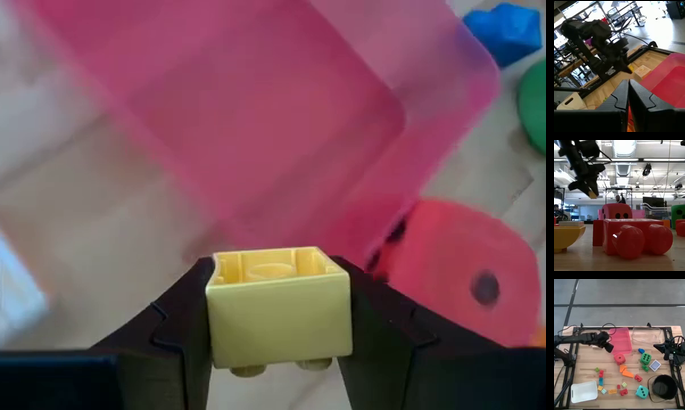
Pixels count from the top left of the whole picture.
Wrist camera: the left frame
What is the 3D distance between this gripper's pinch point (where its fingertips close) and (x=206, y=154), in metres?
0.14

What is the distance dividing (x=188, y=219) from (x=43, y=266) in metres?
0.09

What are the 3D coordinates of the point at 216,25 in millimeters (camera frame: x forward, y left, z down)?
(246, 38, -121)

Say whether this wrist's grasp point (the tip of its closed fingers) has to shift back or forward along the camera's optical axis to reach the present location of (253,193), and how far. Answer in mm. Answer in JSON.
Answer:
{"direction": "forward", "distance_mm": 129}

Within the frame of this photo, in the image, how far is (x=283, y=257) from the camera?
0.352ft

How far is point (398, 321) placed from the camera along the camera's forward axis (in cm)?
6.9

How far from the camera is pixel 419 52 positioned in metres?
0.24

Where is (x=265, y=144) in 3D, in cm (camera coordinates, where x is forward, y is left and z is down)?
(24.6, 0.6, -4.0)

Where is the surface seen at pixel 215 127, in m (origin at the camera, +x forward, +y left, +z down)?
(0.236, 0.038, -0.050)

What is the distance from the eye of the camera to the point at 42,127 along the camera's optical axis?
0.20m

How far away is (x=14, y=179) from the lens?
0.631ft

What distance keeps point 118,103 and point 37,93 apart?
46 millimetres

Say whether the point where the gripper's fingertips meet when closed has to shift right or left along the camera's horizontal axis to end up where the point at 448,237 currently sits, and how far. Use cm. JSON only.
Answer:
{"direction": "right", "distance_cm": 8.7}

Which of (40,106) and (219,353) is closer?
(219,353)

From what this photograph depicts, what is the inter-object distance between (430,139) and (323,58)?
3.67 inches

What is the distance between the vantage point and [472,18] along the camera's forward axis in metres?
0.29

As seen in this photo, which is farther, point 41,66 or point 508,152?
point 508,152

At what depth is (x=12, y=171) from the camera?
0.19m

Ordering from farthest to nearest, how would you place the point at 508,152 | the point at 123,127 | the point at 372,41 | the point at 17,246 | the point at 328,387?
the point at 508,152 > the point at 372,41 > the point at 328,387 > the point at 123,127 > the point at 17,246

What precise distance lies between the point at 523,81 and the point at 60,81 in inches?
13.83

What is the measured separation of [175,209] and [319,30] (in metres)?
0.17

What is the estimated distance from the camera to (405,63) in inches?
10.12

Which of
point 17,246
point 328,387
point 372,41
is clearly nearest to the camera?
point 17,246

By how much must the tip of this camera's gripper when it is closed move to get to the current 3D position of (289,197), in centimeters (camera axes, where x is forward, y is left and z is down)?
(13.7, -1.0, -2.5)

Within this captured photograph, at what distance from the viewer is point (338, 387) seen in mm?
241

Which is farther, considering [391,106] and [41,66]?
[391,106]

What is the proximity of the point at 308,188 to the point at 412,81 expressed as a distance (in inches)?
4.03
